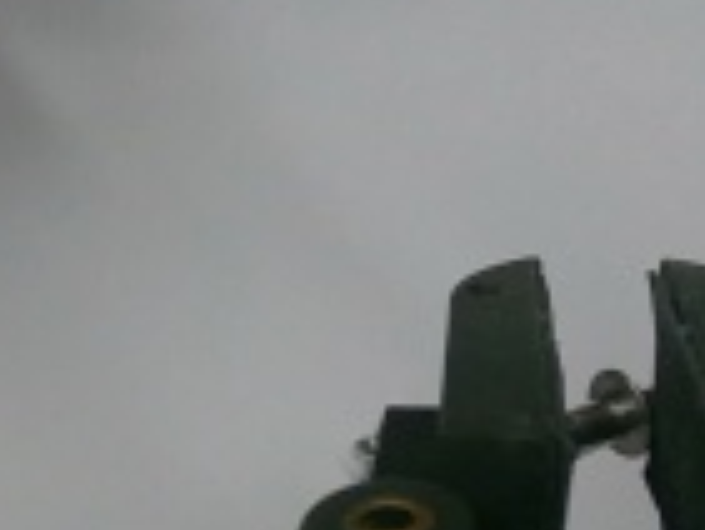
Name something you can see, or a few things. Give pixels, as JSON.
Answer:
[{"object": "small metal screw", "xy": [602, 417]}]

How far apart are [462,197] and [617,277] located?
0.036 m

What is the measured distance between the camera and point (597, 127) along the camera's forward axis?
8.60 inches

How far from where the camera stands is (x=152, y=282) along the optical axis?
219 millimetres

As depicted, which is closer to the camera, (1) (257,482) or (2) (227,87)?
(1) (257,482)

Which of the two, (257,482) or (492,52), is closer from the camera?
(257,482)

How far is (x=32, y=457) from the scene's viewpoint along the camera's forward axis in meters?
0.201

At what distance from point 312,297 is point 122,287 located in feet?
0.127

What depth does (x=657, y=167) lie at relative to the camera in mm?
209

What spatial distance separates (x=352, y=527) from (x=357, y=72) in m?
0.184

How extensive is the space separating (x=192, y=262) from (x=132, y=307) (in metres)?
0.014

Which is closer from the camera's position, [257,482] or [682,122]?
[257,482]

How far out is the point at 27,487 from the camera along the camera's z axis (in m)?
0.198

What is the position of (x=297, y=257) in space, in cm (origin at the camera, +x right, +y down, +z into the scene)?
(-1.0, -0.1, 21.5)

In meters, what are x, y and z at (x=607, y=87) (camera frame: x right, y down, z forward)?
(0.054, -0.037, 0.225)

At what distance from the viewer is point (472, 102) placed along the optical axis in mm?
230

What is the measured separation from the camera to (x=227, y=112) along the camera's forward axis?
0.243 metres

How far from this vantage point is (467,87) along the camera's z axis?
233 millimetres
